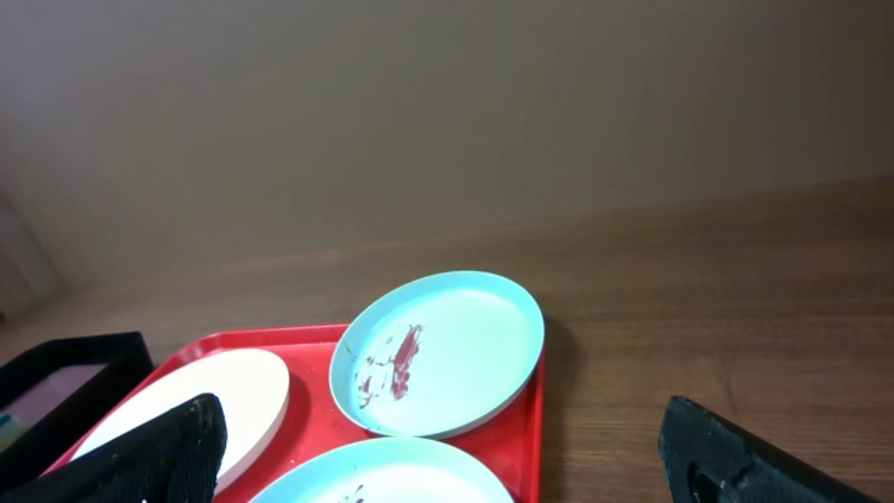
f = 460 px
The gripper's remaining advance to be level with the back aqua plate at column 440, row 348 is 25 cm.
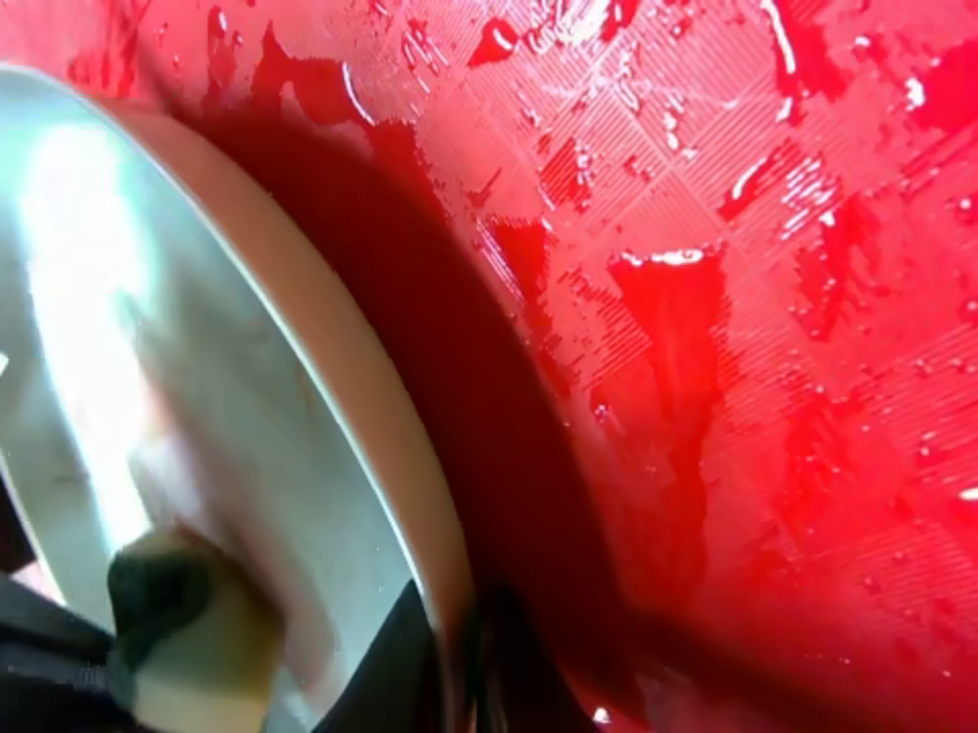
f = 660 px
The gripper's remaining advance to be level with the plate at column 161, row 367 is 6 cm.
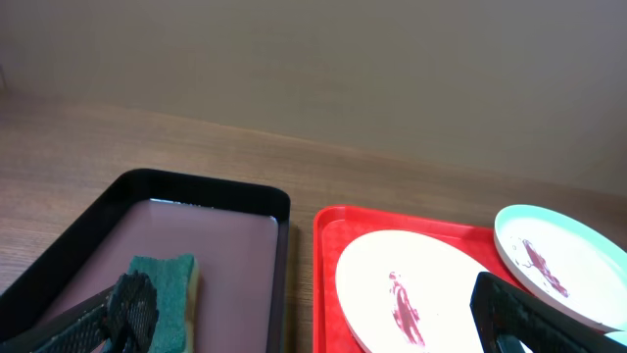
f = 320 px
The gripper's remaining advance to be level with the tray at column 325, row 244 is 22 cm.
